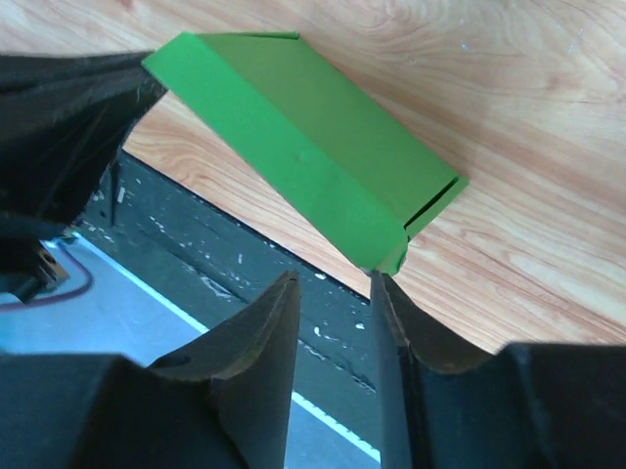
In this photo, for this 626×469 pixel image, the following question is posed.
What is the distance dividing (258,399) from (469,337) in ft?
0.660

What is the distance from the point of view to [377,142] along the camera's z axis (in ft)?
0.635

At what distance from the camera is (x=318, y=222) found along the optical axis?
160 mm

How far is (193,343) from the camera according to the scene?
8.7cm

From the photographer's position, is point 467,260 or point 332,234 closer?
point 332,234

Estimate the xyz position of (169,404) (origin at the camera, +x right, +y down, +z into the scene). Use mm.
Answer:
(-16, 19, 47)

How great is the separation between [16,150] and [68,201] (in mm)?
36

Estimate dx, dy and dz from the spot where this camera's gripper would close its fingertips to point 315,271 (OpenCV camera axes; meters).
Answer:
(0.001, 0.008, 0.144)

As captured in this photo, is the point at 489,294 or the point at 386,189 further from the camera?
the point at 489,294

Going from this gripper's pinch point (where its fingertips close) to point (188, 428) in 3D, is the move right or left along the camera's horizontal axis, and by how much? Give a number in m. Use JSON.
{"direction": "left", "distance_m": 0.017}

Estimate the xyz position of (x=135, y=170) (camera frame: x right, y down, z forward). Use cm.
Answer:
(-14.7, -5.3, 35.5)

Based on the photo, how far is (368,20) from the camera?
212 millimetres

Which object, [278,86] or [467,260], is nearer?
[278,86]

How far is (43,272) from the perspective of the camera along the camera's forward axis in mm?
164

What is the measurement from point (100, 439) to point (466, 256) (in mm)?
221

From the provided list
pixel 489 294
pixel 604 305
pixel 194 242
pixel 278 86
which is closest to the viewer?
pixel 278 86

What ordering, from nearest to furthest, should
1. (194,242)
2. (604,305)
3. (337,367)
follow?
(604,305), (337,367), (194,242)

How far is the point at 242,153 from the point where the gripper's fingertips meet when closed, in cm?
5.8

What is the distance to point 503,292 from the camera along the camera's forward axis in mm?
227

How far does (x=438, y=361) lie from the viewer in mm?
72

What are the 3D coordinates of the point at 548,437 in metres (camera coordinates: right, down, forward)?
(0.017, 0.015, 0.030)

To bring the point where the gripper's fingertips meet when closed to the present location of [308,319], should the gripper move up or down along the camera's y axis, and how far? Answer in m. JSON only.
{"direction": "down", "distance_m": 0.046}

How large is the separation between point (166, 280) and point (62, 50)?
8.24 inches

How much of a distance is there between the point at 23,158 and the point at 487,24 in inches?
7.68

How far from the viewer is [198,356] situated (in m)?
0.077

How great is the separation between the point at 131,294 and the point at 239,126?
1.040ft

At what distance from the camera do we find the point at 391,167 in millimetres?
182
